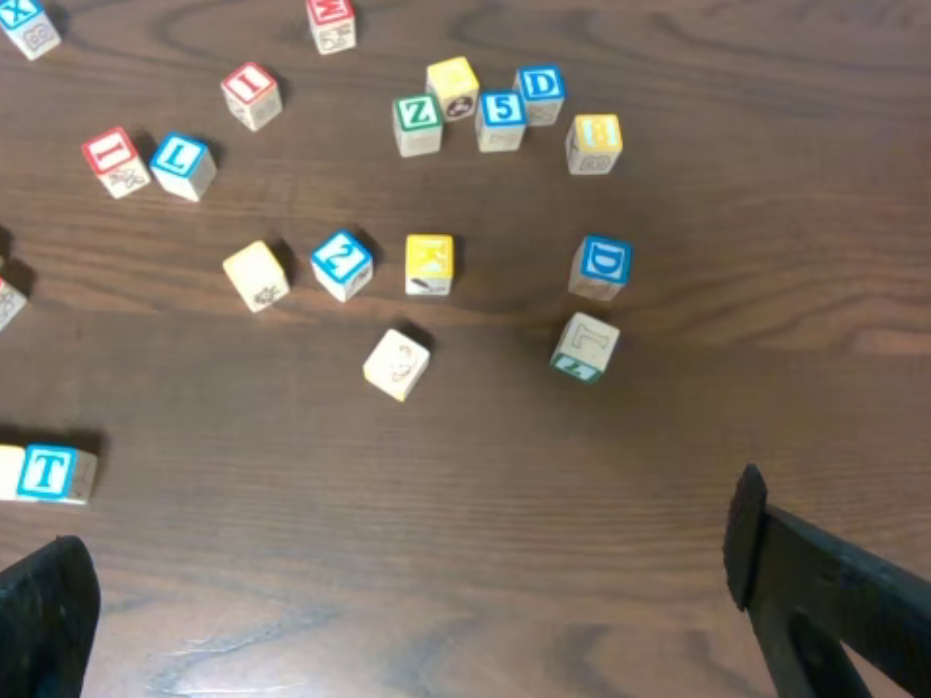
Prompt: Is the pale block at (253, 268) narrow enough to fit between fingers with a 2 inches opening?
A: No
B: Yes
Response: B

Prompt: The camera is staying still. Which way should the pale block at (253, 268) move so it's centred from side to side in the photo?
A: left
B: right
Response: B

